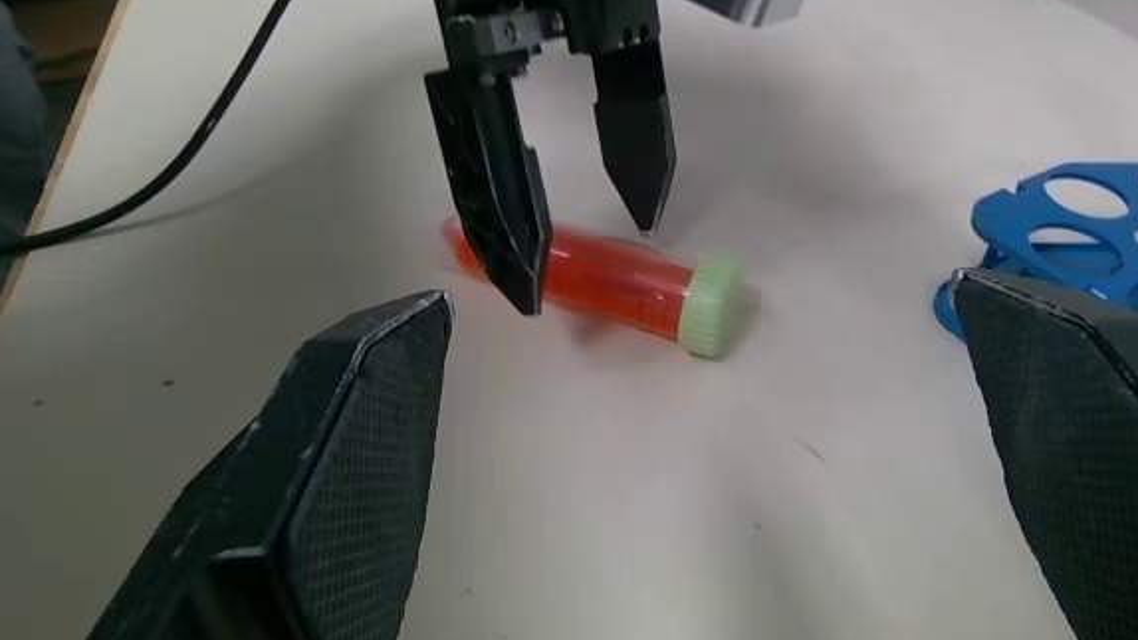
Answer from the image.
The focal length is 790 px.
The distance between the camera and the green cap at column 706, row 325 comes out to 24.9 centimetres.
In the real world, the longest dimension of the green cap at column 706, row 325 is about 3.2 centimetres.
